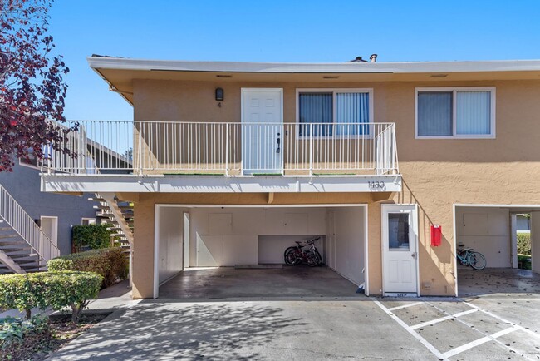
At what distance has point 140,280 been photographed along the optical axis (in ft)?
27.7

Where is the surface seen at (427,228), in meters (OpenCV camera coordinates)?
(3.72, 1.13, 8.55)

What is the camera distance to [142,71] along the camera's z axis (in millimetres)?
8273

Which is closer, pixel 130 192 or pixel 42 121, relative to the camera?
pixel 42 121

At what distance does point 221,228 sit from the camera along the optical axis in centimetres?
1420

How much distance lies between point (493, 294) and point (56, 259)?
10389mm

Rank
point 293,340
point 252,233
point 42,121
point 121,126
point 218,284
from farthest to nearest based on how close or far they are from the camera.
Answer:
point 252,233 → point 218,284 → point 121,126 → point 293,340 → point 42,121

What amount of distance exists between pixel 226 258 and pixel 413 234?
25.6 feet

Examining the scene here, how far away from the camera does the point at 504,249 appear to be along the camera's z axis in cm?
1359

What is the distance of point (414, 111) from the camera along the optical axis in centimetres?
878

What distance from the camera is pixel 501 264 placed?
13.5 meters

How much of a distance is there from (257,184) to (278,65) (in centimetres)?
277

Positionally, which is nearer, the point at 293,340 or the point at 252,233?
the point at 293,340

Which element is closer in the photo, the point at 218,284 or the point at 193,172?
the point at 193,172

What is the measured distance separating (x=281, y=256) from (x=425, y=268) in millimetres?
7190

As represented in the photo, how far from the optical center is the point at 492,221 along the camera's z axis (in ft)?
44.6

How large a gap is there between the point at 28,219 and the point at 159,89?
214 inches

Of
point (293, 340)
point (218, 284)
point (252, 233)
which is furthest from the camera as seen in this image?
point (252, 233)

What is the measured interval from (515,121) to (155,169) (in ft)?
28.5

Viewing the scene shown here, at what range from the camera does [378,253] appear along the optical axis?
8625 mm

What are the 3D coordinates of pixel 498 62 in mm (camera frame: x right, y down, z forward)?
(5162, -2651, 8156)

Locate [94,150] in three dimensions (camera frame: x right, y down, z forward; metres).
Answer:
(-3.63, -0.61, 7.48)

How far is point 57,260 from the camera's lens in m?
7.91
